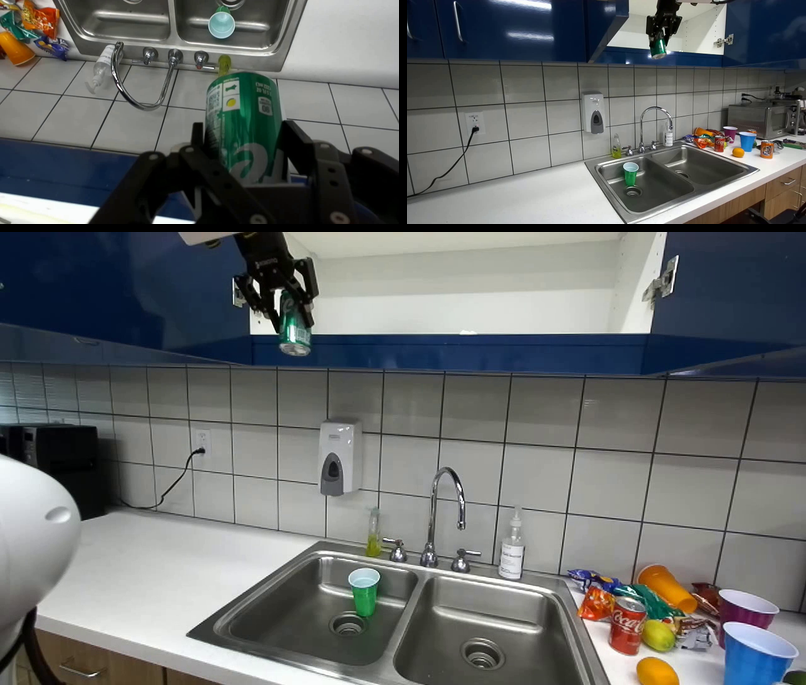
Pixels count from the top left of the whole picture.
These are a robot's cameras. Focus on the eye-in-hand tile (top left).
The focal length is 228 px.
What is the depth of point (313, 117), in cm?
80.8
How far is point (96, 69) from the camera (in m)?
0.831
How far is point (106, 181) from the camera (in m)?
0.301
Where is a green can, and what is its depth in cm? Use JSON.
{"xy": [246, 124], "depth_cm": 14.0}
